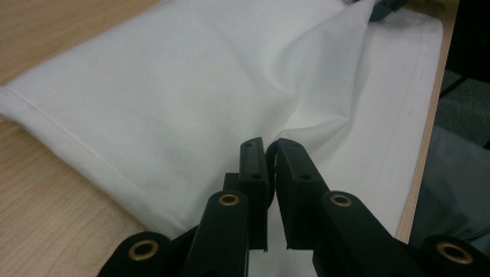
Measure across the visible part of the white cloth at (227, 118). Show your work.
True size ≈ 27.1 cm
Opposite edges: (9, 118), (424, 118)
Size in pixels = 424 − 9 = 415 px
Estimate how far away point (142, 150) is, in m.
0.130
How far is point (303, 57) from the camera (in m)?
0.200
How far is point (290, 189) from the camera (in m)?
0.078
